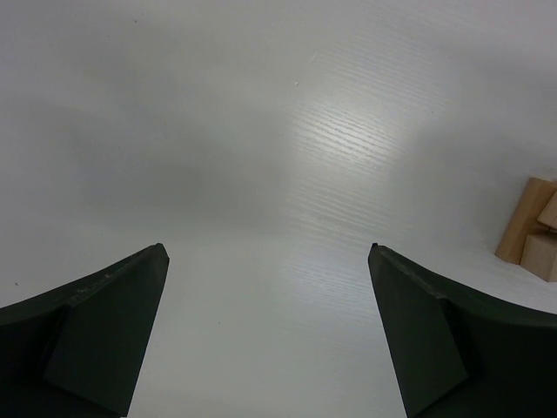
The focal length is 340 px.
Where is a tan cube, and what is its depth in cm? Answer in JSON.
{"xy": [540, 250], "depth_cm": 27.3}
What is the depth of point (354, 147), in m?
0.266
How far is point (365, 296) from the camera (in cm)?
30.5
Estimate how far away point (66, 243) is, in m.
0.270
